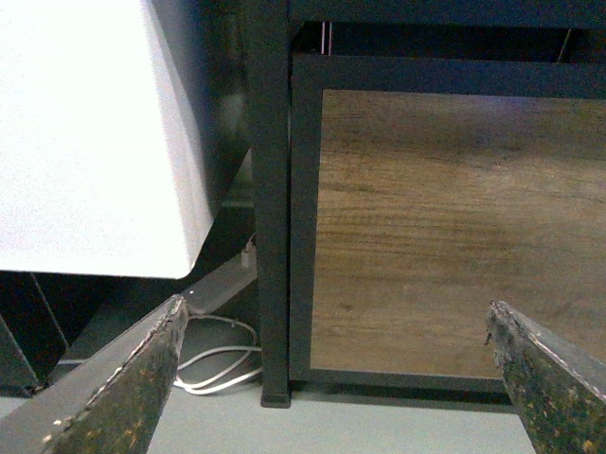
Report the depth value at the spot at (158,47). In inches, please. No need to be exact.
11 in
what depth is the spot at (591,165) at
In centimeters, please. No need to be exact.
35 cm
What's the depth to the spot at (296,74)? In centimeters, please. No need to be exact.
32 cm
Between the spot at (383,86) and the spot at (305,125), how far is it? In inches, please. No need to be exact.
3 in
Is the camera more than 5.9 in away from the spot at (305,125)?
yes
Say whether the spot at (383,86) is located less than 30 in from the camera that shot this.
yes
